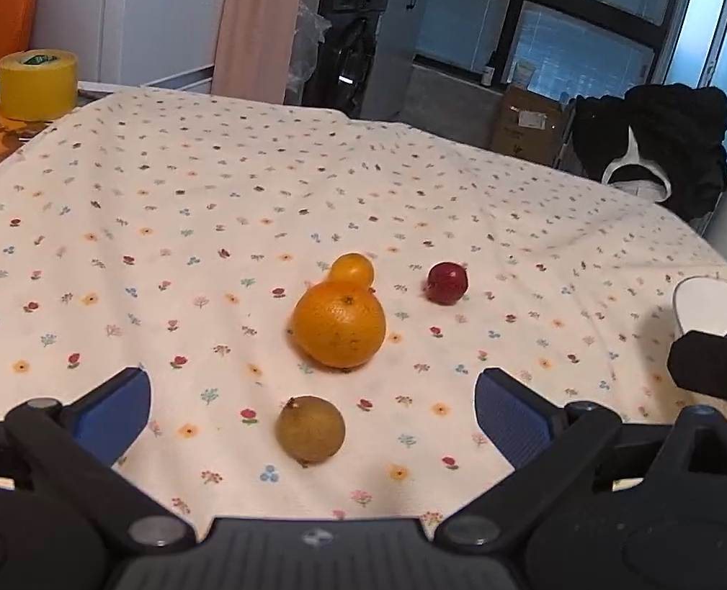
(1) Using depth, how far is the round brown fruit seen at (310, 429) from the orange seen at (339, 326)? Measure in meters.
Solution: 0.053 m
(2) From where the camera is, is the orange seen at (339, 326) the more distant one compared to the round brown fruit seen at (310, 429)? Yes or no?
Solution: yes
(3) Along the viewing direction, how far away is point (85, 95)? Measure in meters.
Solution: 0.468 m
